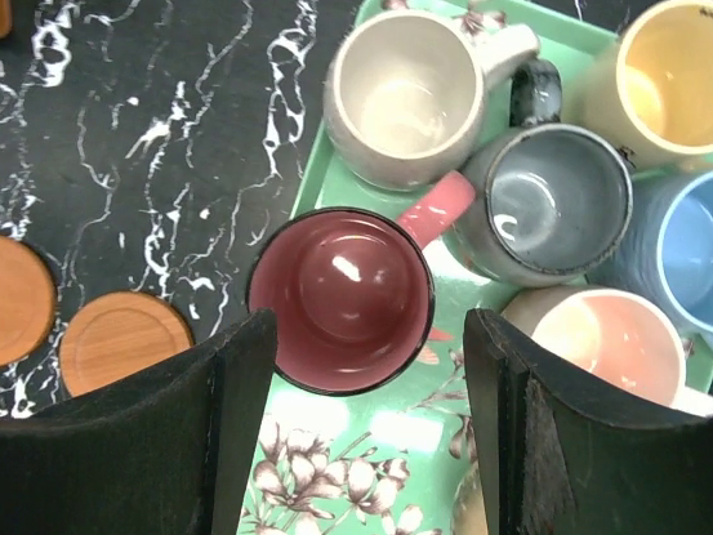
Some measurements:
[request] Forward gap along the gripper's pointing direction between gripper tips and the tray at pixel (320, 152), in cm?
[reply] 18.6 cm.
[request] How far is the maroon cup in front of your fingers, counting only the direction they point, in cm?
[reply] 6.6 cm.
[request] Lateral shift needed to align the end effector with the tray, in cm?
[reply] Left: 3.9 cm.
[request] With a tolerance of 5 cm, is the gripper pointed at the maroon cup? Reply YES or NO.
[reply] NO.
